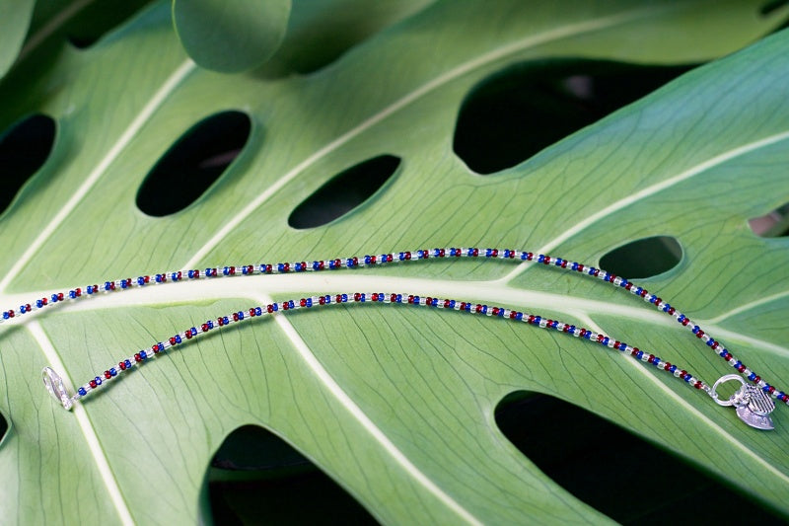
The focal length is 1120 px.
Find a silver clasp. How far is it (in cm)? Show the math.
Position in the image: (747, 403)
Edge pixels: (717, 381), (774, 427)
Size in pixels = √((774 - 717)² + (427 - 381)²) = 73 px
True size ≈ 1.7 cm
Distance from the camera = focal length · true size / size in pixels = 1120 · 1.7 / 73 = 26.1 cm
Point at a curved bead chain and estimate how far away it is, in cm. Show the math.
Position in the image: (376, 297)
Edge pixels: (65, 401), (701, 381)
Size in pixels = √((701 - 65)² + (401 - 381)²) = 636 px
True size ≈ 15.5 cm
Distance from the camera = focal length · true size / size in pixels = 1120 · 15.5 / 636 = 27.3 cm
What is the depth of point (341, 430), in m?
0.257
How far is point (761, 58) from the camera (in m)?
0.292
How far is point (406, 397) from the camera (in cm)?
26.3
